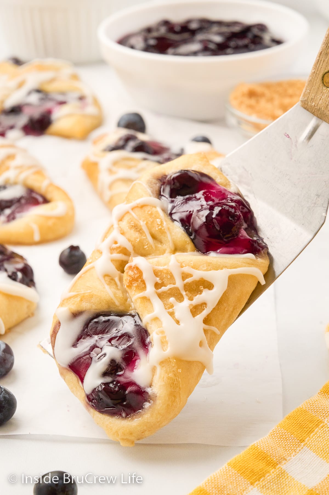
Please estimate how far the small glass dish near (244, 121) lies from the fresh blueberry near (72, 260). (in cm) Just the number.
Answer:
14.0
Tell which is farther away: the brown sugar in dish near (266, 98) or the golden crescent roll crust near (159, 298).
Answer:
brown sugar in dish
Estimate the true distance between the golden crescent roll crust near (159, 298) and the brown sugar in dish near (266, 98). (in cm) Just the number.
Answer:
20.8
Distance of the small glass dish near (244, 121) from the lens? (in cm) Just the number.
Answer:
46.1
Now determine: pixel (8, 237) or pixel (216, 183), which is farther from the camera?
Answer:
pixel (8, 237)
